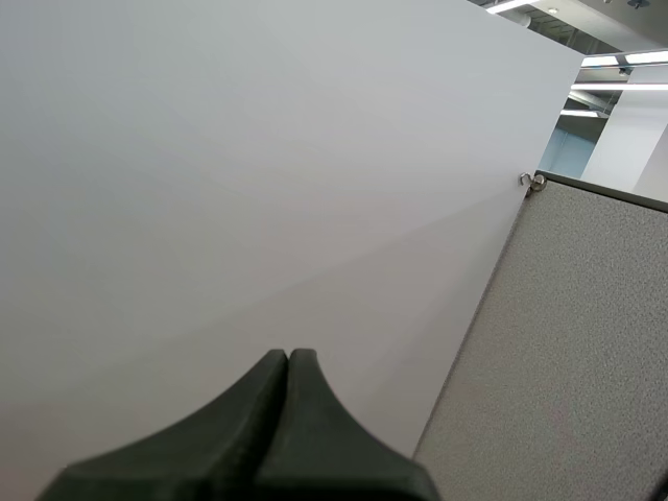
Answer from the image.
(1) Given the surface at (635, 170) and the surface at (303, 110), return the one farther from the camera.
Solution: the surface at (635, 170)
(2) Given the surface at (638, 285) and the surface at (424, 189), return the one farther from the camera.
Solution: the surface at (424, 189)
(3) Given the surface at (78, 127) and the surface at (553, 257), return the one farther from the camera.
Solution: the surface at (553, 257)
